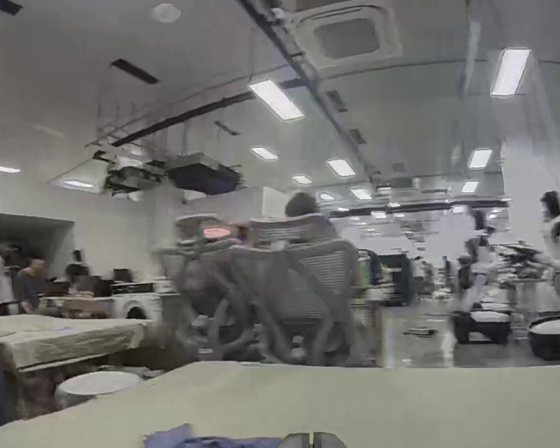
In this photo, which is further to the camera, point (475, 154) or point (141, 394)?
point (475, 154)

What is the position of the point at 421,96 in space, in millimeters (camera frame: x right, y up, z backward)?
(3024, 2948, -6822)

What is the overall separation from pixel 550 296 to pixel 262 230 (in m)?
3.527

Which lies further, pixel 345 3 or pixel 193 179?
pixel 193 179

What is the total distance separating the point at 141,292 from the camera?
2.699 meters

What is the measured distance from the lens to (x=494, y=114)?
5.517 m

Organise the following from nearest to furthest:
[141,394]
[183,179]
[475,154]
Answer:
[141,394] < [475,154] < [183,179]

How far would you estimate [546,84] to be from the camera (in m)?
5.121

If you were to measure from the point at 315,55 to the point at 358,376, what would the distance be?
3459 mm

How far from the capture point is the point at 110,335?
5.728 feet

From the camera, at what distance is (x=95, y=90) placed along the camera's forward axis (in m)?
6.382

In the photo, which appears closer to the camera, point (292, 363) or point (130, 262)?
point (292, 363)

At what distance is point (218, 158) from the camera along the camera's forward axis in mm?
8207

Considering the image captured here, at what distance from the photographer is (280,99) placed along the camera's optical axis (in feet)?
15.447

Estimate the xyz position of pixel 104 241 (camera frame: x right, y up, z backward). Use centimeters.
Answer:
(-391.0, -23.7, -695.2)

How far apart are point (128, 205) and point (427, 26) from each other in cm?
731.3

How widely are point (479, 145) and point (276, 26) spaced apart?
5.329 meters

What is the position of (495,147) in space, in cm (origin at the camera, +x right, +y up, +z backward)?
(458.2, 188.8, -629.2)

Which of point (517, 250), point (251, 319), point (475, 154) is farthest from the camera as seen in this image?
point (475, 154)

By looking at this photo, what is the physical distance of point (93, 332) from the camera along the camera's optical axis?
1.639 metres

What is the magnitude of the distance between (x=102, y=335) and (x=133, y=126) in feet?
20.830

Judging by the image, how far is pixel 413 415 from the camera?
0.616 metres

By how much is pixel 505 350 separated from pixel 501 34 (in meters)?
5.288
